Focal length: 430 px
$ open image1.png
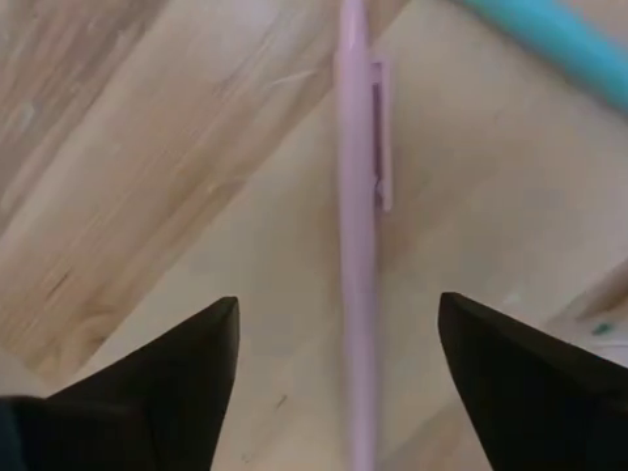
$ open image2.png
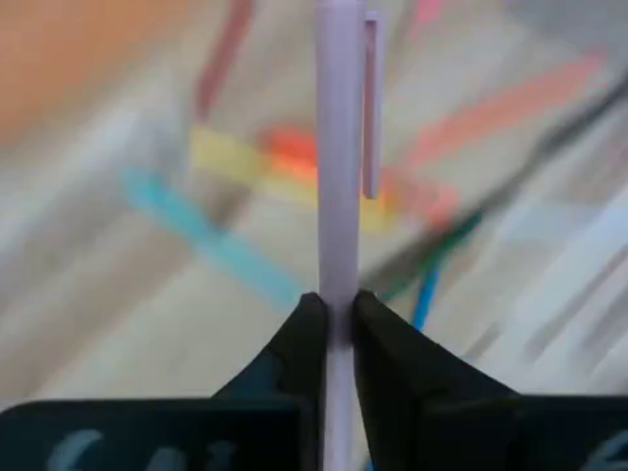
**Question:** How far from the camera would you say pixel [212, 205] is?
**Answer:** Around 26.8cm.

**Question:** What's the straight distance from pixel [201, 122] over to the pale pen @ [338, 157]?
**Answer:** approx 19.7cm

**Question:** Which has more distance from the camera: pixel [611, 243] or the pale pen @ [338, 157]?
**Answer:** Pixel [611, 243], it's more distant.

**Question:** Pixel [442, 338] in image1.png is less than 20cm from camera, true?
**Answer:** Yes.

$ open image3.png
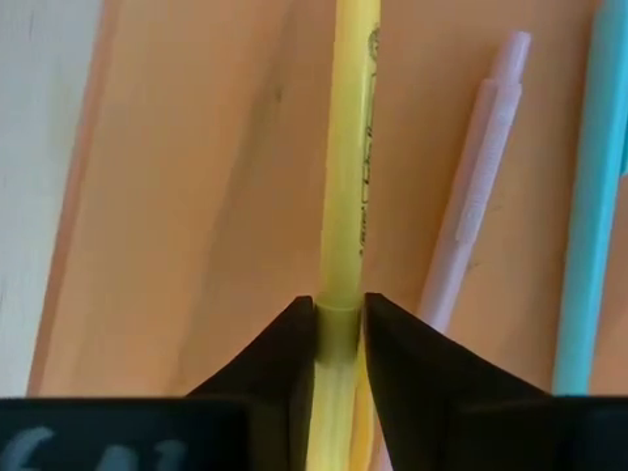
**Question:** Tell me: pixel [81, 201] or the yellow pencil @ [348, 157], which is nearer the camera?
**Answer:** The yellow pencil @ [348, 157] is the nearer one.

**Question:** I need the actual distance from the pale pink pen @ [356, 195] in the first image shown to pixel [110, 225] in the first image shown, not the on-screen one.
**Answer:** That's roughly 7.0cm.

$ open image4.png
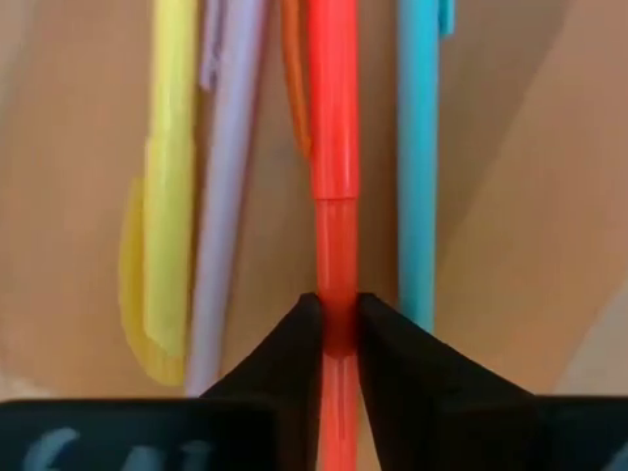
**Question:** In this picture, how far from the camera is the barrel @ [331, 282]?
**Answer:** Around 9.8cm.

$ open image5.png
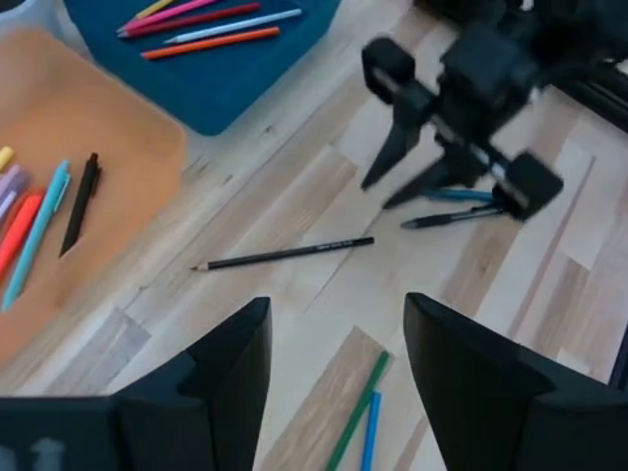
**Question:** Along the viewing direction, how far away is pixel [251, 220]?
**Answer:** Roughly 40.6cm from the viewpoint.

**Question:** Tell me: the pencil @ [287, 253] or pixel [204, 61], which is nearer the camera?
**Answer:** The pencil @ [287, 253] is nearer.

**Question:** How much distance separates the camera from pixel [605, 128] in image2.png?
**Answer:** Maybe 34.6cm.

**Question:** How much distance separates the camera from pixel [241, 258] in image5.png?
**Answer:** Approximately 38.5cm.

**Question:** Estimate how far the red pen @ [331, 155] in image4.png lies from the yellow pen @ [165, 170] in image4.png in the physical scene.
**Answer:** They're about 3.9cm apart.

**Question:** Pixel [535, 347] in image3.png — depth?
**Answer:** Pixel [535, 347] in image3.png sits about 12.8cm away.

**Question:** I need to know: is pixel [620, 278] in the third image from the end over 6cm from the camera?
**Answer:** Yes.

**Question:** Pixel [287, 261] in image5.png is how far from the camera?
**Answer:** Depth: 39.8cm.

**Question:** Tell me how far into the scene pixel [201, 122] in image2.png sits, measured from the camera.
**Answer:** I'd estimate 26.6cm.

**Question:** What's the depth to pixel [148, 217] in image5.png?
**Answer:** 37.9cm.

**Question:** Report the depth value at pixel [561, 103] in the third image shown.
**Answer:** Depth: 10.7cm.

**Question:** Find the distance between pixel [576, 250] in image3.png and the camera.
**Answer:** 11.5cm, roughly.

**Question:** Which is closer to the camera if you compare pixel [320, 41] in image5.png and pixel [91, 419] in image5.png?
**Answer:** Pixel [91, 419] in image5.png is closer to the camera.

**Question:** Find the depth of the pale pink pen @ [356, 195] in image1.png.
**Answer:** Depth: 11.2cm.

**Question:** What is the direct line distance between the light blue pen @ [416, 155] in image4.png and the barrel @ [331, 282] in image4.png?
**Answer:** My estimate is 3.5cm.

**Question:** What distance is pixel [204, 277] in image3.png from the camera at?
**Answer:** Estimated at 12.5cm.

